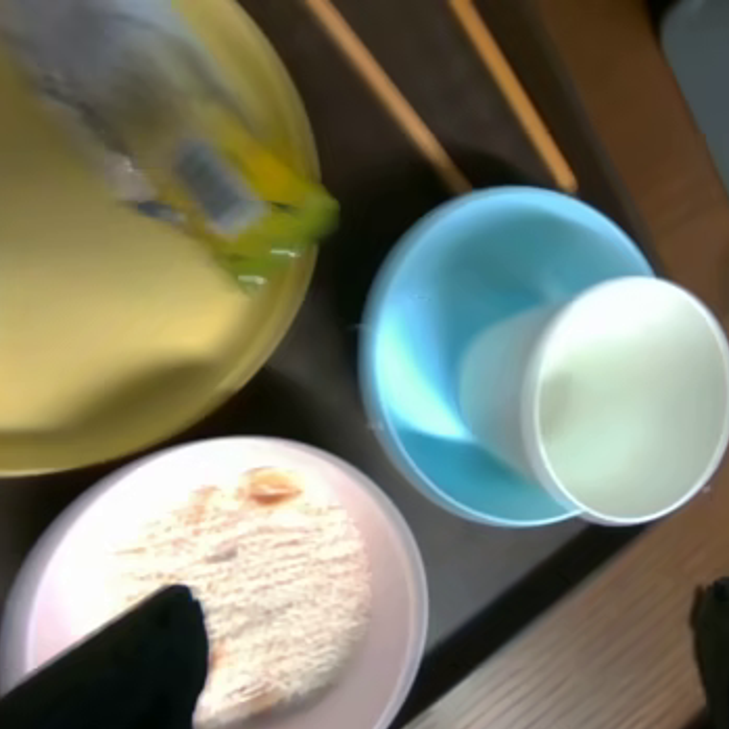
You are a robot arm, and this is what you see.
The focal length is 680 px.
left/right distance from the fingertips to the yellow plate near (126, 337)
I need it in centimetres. Something like 11.0 cm left.
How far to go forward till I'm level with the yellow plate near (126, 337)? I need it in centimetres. 14.6 cm along the approach axis.
